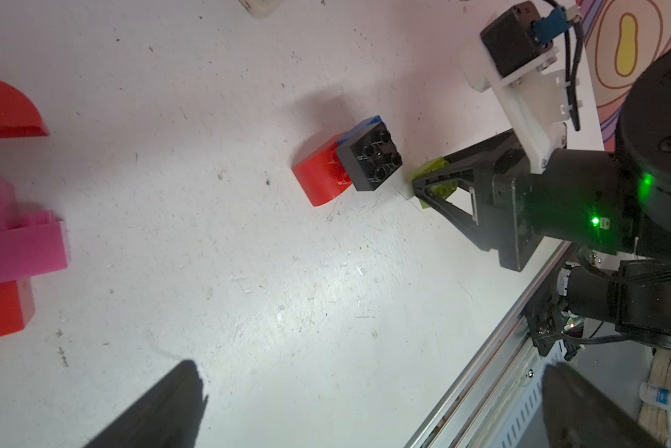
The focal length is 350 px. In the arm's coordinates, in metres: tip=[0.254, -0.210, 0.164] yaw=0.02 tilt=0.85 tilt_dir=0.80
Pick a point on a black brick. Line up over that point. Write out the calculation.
Black brick: at (372, 159)
Going straight down, the gripper lands at: (214, 292)
Gap right in the image ≈ 0.079 m
Gap up in the image ≈ 0.077 m
Image right, in the arm's axes = (cos(yaw), sin(yaw)) = (cos(0.02), sin(0.02)) = (1.000, 0.020)
Image up, in the arm's axes = (-sin(yaw), cos(yaw)) = (-0.020, 1.000)
Move = gap right × image right + gap up × image up = 0.079 × (1.000, 0.020) + 0.077 × (-0.020, 1.000) = (0.077, 0.079) m
New position = tip + move = (0.254, -0.210) + (0.077, 0.079) = (0.331, -0.131) m
Distance to move = √(0.077² + 0.079²) = 0.110 m
Lined up before the move (within 0.02 m)? 0.110 ≥ 0.02, so no
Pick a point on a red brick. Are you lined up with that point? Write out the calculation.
Red brick: at (315, 175)
Going straight down, the gripper lands at: (214, 292)
Gap right in the image ≈ 0.060 m
Gap up in the image ≈ 0.070 m
Image right, in the arm's axes = (cos(yaw), sin(yaw)) = (cos(0.02), sin(0.02)) = (1.000, 0.020)
Image up, in the arm's axes = (-sin(yaw), cos(yaw)) = (-0.020, 1.000)
Move = gap right × image right + gap up × image up = 0.060 × (1.000, 0.020) + 0.070 × (-0.020, 1.000) = (0.059, 0.071) m
New position = tip + move = (0.254, -0.210) + (0.059, 0.071) = (0.313, -0.139) m
Distance to move = √(0.059² + 0.071²) = 0.092 m
Lined up (within 0.02 m)? 0.092 ≥ 0.02, so no
